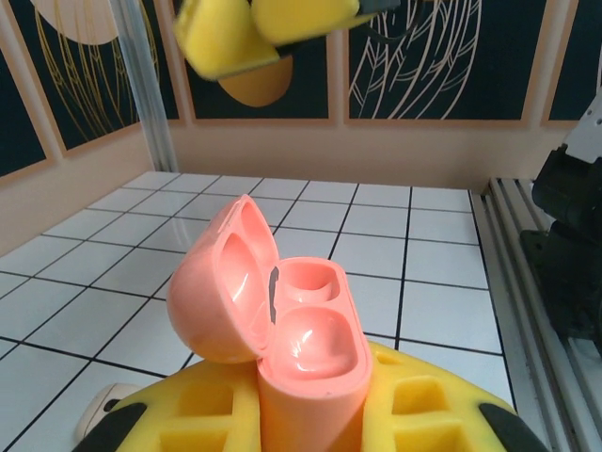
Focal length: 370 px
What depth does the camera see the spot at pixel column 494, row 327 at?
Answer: 386mm
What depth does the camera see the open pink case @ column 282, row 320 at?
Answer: 77mm
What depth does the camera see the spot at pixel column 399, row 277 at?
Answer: 468mm
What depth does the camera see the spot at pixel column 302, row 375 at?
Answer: 67mm
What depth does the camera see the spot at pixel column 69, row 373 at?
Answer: 369mm
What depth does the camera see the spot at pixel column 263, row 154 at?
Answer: 833mm
